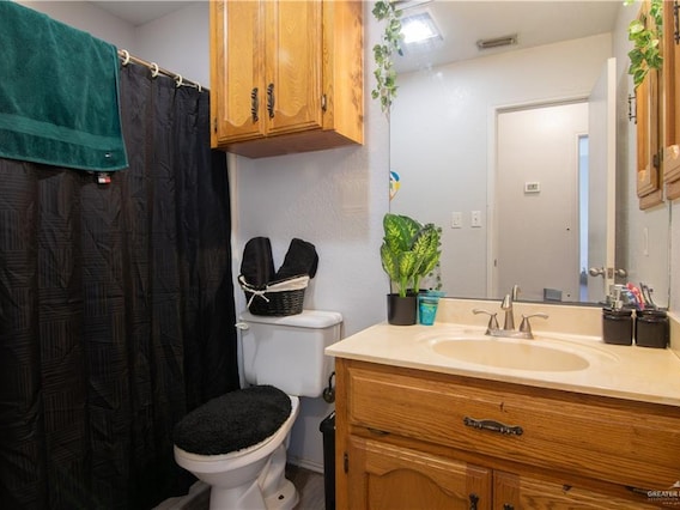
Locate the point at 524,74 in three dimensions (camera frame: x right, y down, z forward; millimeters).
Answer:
(678, -662, 1406)

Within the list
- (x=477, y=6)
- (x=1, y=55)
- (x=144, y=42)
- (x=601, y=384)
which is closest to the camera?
(x=601, y=384)

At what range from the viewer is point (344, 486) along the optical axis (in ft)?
3.67

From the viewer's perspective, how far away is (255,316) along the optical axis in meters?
1.67

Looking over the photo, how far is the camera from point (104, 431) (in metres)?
1.34

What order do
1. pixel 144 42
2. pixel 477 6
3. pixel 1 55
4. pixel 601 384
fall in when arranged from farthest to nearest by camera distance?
pixel 144 42
pixel 477 6
pixel 1 55
pixel 601 384

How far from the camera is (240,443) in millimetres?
1258

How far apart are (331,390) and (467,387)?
82cm

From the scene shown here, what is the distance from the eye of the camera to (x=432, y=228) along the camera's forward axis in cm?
149

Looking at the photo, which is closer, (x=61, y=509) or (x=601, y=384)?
(x=601, y=384)

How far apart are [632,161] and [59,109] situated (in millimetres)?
1871

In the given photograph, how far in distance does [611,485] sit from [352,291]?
1067 mm

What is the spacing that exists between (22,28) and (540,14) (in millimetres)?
1727

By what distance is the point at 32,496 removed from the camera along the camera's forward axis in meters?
1.13

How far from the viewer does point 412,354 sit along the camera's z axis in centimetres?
106

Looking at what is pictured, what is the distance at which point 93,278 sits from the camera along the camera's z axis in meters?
1.33

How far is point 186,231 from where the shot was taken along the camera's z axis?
1.67m

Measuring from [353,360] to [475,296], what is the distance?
0.62m

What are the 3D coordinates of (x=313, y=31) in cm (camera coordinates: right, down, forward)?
(-10, -82, 139)

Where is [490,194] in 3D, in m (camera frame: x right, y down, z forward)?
(0.58, -0.23, 1.46)

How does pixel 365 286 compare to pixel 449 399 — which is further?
pixel 365 286

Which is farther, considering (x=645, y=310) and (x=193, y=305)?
(x=193, y=305)

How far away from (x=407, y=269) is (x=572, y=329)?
584mm
